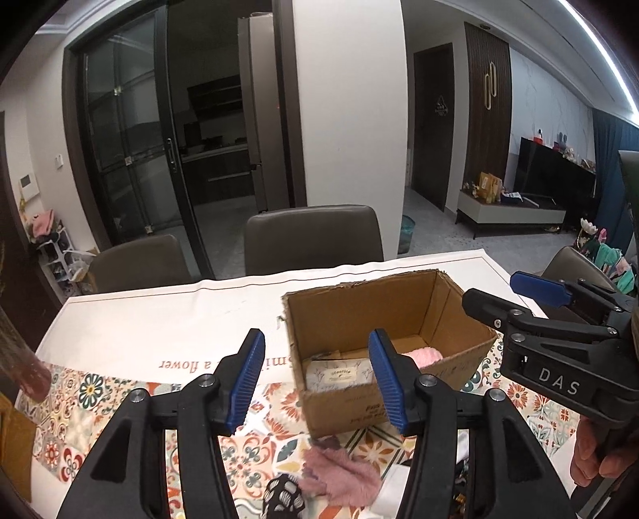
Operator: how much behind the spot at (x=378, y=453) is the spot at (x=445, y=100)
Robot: 1768mm.
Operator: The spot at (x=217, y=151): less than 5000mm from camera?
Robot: Yes.
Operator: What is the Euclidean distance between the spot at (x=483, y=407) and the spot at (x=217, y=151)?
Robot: 3357mm.
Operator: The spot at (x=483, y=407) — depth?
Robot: 60mm.
